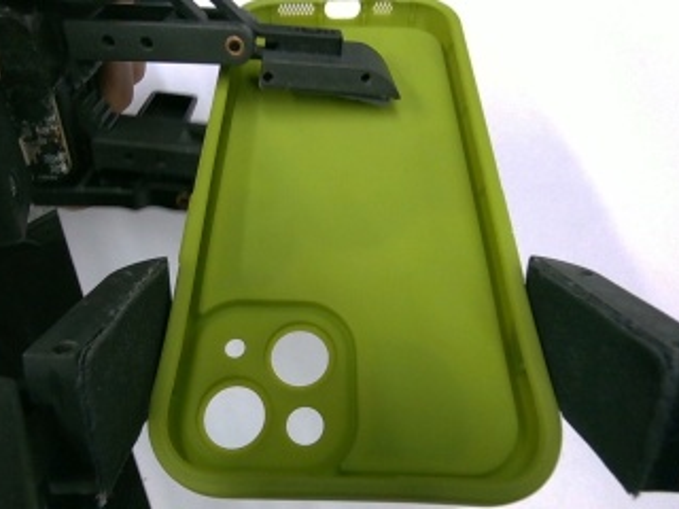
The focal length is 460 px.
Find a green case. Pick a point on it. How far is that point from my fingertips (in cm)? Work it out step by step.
Where the fingertips would meet: pixel (342, 289), depth ≈ 11.2 cm
Green case: pixel (349, 249), depth ≈ 10.0 cm
Forward = object depth - fingertip depth = 10.0 - 11.2 = -1.2 cm
Right of the fingertips ≈ 0.0 cm
Down from the fingertips ≈ -1.0 cm
Distance = sqrt(forward^2 + right^2 + down^2) = sqrt((-1.2)^2 + 0.0^2 + (-1.0)^2) = 1.6 cm
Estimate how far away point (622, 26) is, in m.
0.253
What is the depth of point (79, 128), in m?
0.144
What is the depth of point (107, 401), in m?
0.067
